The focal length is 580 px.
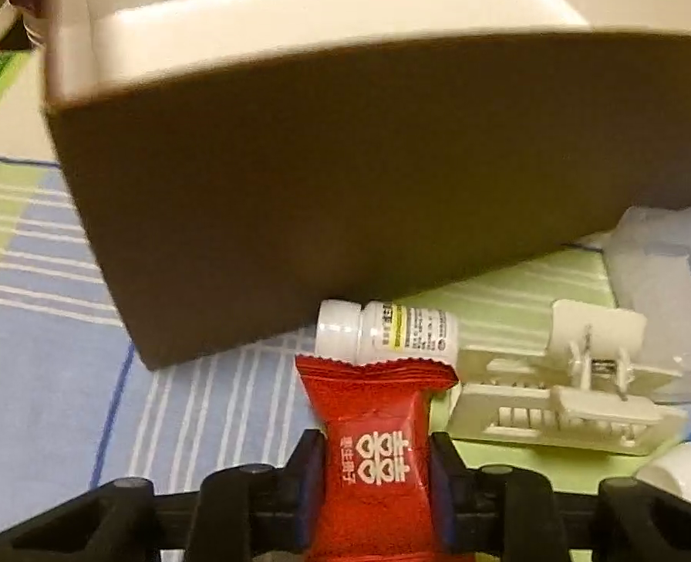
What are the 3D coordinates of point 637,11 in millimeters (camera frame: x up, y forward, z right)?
(186, 324, 195)

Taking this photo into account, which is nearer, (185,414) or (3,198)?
(185,414)

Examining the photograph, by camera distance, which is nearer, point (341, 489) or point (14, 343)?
point (341, 489)

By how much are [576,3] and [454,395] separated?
340mm

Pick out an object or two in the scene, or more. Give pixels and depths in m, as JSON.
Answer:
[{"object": "checked tablecloth", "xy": [8, 307], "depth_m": 0.205}, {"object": "brown box", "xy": [394, 176], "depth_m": 0.159}]

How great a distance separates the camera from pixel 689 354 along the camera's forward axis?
22.5 centimetres

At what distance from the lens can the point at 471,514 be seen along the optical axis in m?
0.10

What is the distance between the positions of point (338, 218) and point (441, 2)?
0.870ft

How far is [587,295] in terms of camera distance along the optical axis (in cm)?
23.9

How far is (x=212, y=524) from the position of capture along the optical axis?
0.08 metres

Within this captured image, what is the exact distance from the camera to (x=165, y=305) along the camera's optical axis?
0.548ft

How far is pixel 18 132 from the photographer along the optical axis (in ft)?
0.85

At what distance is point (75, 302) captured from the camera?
210 mm

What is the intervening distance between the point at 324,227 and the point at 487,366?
70mm

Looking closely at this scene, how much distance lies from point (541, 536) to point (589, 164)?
155 mm

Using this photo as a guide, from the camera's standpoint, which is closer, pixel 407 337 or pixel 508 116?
pixel 508 116

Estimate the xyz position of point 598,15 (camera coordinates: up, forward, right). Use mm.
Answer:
(196, 359, 181)

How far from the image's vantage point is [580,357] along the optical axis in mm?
169
